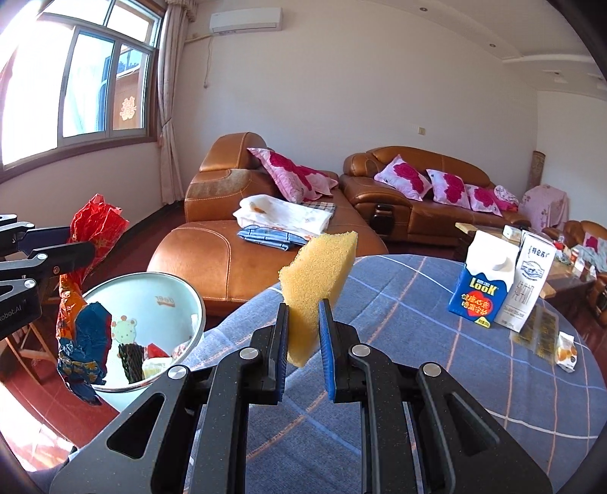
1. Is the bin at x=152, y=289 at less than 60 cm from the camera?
yes
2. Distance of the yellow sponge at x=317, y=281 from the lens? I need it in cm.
about 13.2 cm
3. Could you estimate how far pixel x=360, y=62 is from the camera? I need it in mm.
about 1950 mm
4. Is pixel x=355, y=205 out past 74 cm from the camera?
yes
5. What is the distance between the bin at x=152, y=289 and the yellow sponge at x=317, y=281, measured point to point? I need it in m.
about 0.316 m
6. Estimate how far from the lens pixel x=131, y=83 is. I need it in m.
about 1.419 m
